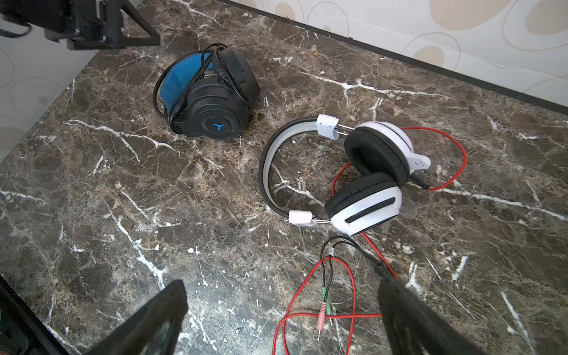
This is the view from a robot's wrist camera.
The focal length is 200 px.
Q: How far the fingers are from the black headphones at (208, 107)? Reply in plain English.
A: Right now, the black headphones at (208, 107) is 28.5 cm from the gripper tips.
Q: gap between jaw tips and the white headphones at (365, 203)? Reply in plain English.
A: Measured at the fingertips, my distance to the white headphones at (365, 203) is 16.9 cm.
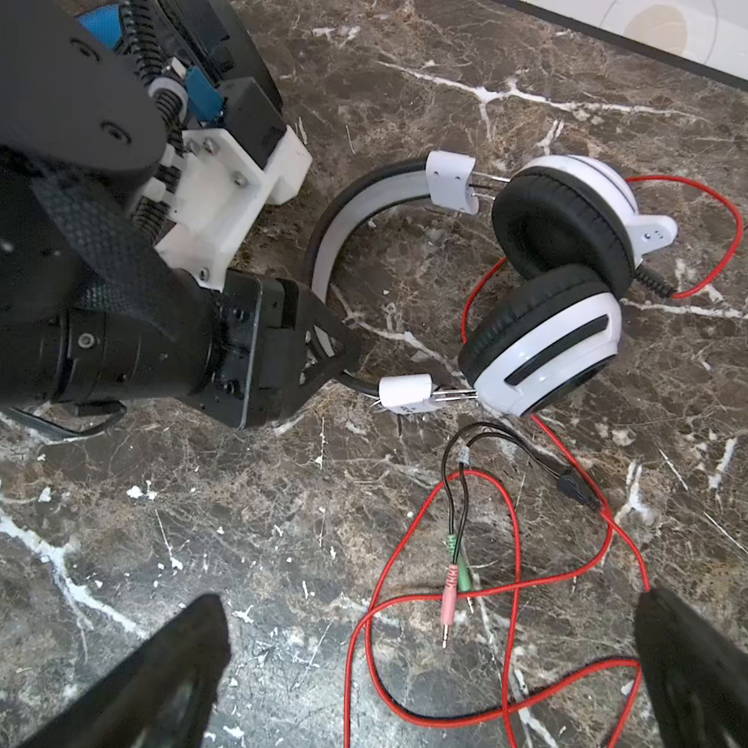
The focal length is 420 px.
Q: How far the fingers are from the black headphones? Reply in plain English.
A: Right now, the black headphones is 20.5 cm from the gripper tips.
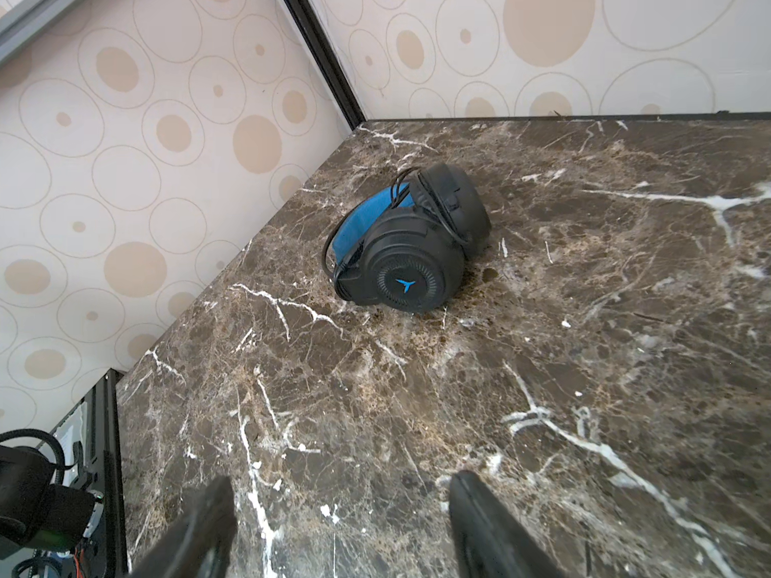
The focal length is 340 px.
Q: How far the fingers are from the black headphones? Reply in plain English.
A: Right now, the black headphones is 23.5 cm from the gripper tips.
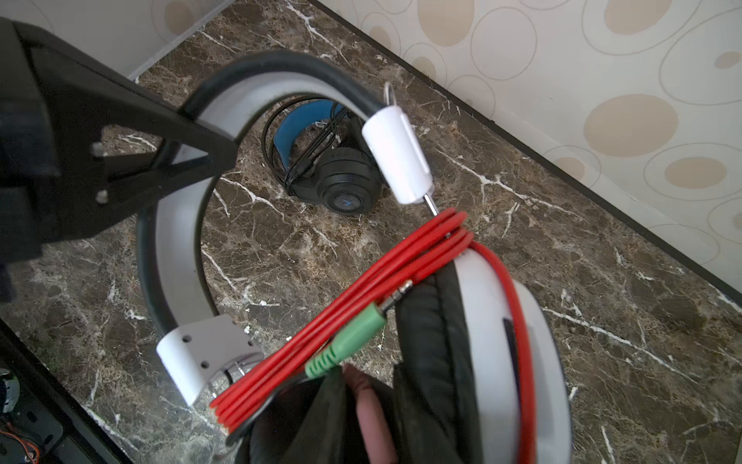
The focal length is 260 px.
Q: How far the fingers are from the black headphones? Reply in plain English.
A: Right now, the black headphones is 27.6 cm from the gripper tips.
